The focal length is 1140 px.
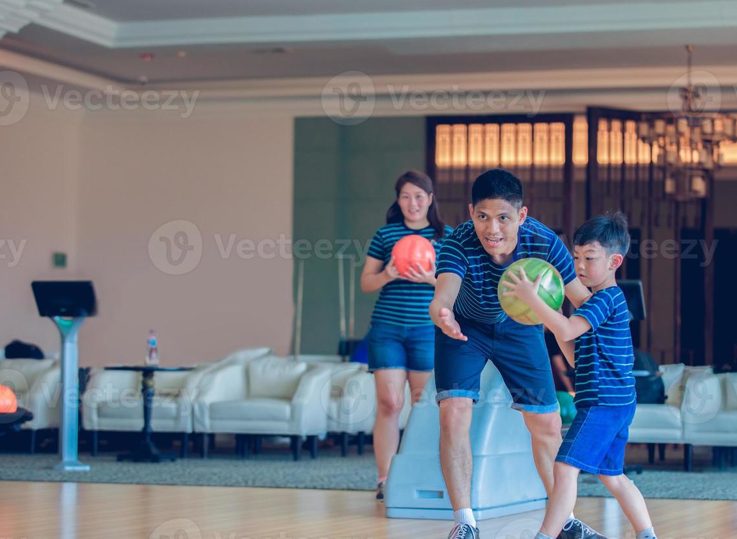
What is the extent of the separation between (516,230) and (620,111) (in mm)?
8560

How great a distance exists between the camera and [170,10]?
380 inches

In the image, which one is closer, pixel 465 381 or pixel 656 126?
pixel 465 381

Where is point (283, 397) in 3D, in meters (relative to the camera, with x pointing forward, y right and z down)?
(8.71, -0.65, 0.99)

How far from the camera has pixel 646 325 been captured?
12.5 m

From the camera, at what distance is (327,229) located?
40.5ft

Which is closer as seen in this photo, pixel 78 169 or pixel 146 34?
pixel 146 34

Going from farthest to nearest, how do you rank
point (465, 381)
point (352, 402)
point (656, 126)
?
point (656, 126)
point (352, 402)
point (465, 381)

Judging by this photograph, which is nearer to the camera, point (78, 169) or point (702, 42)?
point (702, 42)

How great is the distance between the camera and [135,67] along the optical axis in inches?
453

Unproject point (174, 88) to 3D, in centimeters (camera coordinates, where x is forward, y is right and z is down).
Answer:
(1248, -214, -200)

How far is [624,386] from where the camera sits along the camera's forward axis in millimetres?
3454

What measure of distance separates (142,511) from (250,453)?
412 cm

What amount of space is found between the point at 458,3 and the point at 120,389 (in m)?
4.15

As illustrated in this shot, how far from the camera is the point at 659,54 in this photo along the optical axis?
10570mm

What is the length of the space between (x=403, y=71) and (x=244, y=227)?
2.56 meters

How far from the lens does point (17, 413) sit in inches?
261

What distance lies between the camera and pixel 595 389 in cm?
343

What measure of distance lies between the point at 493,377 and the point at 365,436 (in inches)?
181

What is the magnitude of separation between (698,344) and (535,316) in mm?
10038

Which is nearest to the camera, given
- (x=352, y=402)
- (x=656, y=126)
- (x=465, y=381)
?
(x=465, y=381)

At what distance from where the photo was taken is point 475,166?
1205 centimetres

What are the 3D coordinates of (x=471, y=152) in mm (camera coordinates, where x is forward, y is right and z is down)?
(12063, 1095, -1237)
